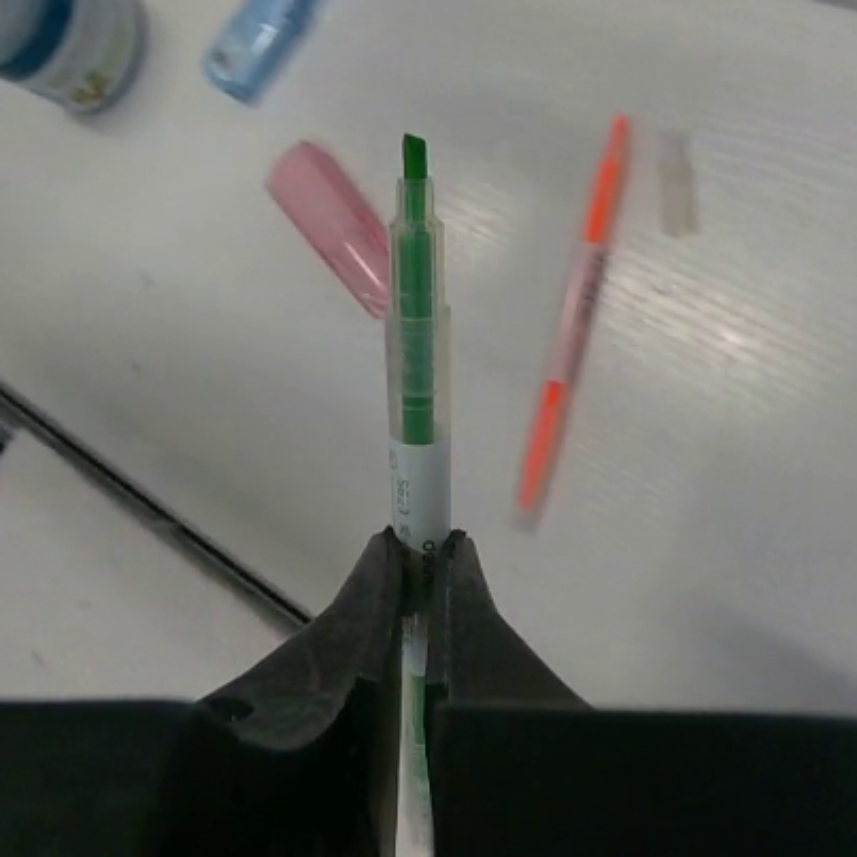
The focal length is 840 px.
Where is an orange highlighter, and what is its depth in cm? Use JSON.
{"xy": [592, 254], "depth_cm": 28.4}
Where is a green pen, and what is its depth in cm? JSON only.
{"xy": [417, 315], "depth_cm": 12.4}
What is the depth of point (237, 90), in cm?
34.9
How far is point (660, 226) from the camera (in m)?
0.28
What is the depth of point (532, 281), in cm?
29.6
